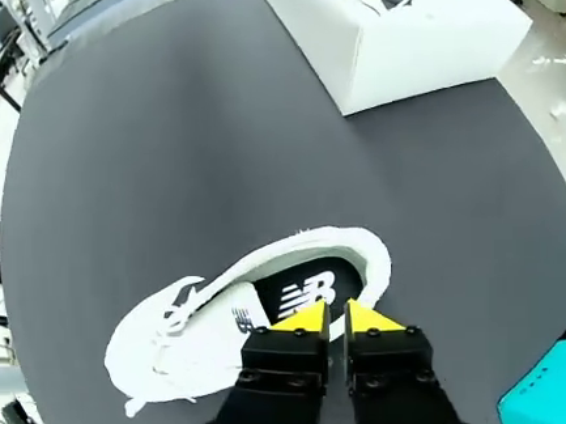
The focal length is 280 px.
[INFO] closest to lens, the dark insole @ (319,283) or the surface at (204,79): the dark insole @ (319,283)
[INFO] less depth (the surface at (186,71) vs the surface at (454,145)): the surface at (454,145)
[INFO] the surface at (475,165) observed depth: 28.1 cm
[INFO] distance from the surface at (454,145) to the surface at (475,165): 3.8 cm
[INFO] distance camera to the surface at (259,119): 32.2 cm
[INFO] depth reading for the surface at (356,12): 18.5 cm
